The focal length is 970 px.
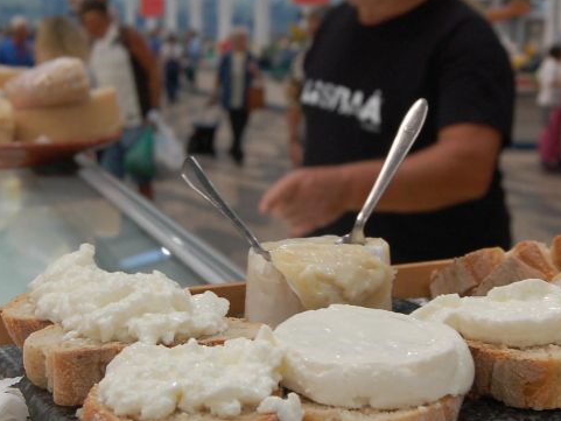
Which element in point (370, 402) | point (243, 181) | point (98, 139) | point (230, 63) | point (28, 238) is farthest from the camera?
point (230, 63)

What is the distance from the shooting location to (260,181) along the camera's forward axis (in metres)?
11.0

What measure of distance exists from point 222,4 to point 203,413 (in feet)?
90.5

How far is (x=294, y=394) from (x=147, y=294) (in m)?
0.23

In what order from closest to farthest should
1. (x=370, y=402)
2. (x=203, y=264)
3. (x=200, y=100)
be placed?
(x=370, y=402)
(x=203, y=264)
(x=200, y=100)

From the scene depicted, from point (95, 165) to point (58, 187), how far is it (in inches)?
16.0

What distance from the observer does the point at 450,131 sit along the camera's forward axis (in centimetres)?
251

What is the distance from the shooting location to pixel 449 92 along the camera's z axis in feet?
8.35

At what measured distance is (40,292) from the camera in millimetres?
1120

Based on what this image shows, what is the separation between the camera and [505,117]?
102 inches

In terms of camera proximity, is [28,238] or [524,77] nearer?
[28,238]

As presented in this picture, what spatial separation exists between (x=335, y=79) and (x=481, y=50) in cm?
48

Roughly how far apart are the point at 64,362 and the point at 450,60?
72.4 inches

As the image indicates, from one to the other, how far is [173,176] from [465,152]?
26.4ft

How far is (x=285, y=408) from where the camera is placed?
813mm

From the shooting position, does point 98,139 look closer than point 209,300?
No

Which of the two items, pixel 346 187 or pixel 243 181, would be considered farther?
pixel 243 181

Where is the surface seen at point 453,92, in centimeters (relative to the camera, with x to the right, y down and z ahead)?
(45, -31, 254)

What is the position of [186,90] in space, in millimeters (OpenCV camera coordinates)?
(-2792, -3557, 28703)

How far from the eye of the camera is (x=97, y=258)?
1541mm

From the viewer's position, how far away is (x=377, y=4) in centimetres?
276

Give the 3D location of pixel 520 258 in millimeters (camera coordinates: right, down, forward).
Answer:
(307, 61, 1239)

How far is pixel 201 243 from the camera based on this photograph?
2074 mm
